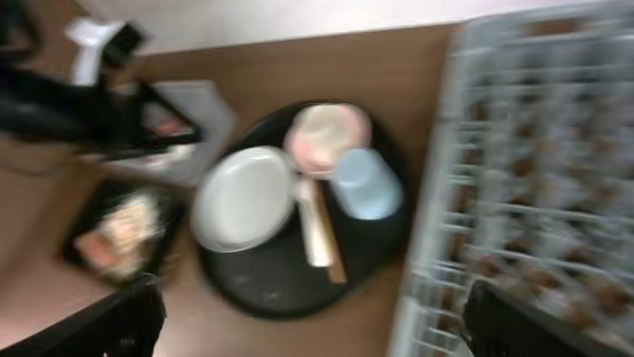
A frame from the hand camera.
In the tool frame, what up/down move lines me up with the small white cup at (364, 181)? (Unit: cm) 9.0 cm down.
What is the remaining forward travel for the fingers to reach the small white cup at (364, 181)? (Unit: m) 0.271 m.
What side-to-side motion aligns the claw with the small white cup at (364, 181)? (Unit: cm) 5.7 cm right.
